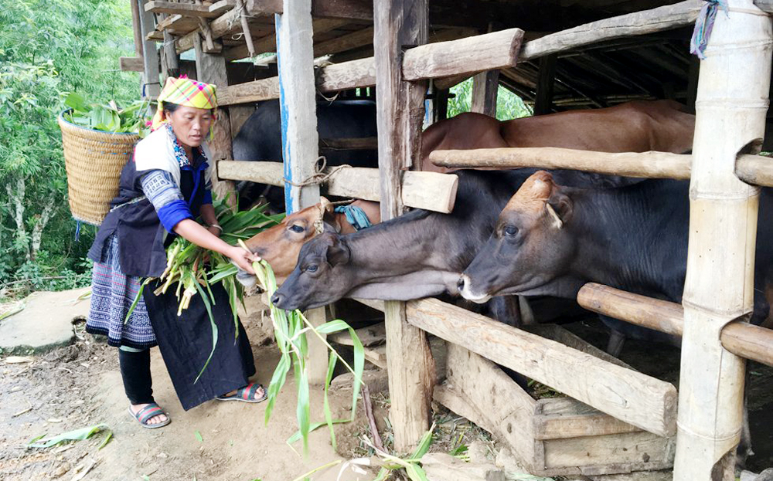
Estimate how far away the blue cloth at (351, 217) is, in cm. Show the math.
Edge pixels: (342, 205), (367, 227)
Physical span: about 20.1 cm
Span in the image = sqrt((367 - 342)^2 + (227 - 205)^2) = 33 px
Focal length: about 630 px
Depth = focal length * physical span / span in the image = 630 * 20.1 / 33 = 383.7 cm
